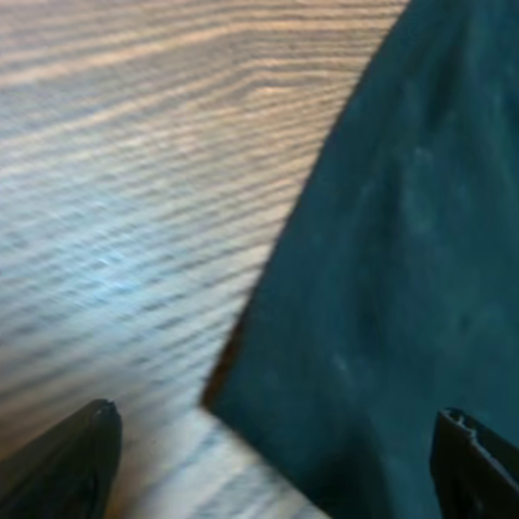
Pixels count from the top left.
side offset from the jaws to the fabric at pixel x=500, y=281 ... 7.9 cm right
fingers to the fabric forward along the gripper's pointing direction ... 7.4 cm
